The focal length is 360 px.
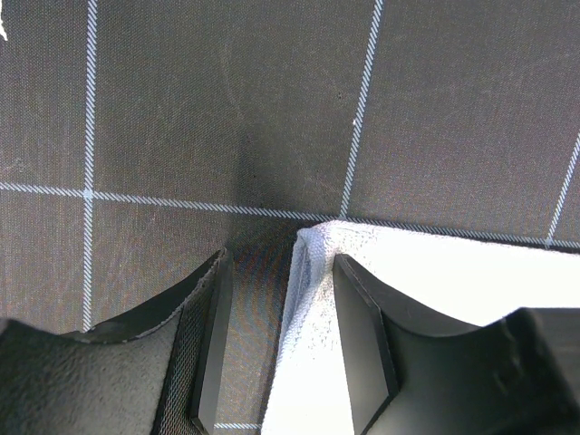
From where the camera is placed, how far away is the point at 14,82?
0.421 feet

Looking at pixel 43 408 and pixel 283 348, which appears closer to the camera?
pixel 43 408

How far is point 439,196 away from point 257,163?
0.269 ft

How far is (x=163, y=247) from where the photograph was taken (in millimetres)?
149

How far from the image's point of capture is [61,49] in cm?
12.8

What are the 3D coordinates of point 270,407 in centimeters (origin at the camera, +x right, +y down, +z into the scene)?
(-1.0, 9.0, 16.9)

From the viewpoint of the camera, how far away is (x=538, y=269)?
168mm

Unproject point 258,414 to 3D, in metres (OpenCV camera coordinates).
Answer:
(-0.016, 0.096, 0.173)

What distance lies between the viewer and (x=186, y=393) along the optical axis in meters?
0.082

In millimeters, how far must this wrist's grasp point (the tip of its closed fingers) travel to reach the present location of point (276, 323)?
32

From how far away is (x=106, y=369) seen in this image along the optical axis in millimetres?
49

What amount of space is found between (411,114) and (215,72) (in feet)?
0.267

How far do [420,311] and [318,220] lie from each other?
0.075 m

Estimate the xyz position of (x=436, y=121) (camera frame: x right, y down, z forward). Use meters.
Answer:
(0.062, -0.041, 0.150)

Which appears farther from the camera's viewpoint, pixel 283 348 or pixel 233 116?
pixel 283 348

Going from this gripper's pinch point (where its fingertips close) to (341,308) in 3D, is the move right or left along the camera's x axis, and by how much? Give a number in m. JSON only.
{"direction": "right", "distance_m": 0.022}

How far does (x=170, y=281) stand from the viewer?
15.2cm

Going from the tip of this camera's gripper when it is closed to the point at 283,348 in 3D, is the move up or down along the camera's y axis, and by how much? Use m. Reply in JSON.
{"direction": "down", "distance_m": 0.041}

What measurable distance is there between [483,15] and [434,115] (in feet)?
0.141

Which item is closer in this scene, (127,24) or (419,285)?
(127,24)

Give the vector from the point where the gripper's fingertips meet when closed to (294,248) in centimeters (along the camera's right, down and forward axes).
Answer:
(0.5, -0.6, 0.5)

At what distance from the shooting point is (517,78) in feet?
0.492

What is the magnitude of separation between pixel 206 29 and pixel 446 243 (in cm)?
13.3

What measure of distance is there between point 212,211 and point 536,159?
5.75 inches

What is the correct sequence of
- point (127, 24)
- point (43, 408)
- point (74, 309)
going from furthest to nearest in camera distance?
point (74, 309)
point (127, 24)
point (43, 408)

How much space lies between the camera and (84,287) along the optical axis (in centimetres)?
14.9

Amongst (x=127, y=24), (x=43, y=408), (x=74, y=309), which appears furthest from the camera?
(x=74, y=309)
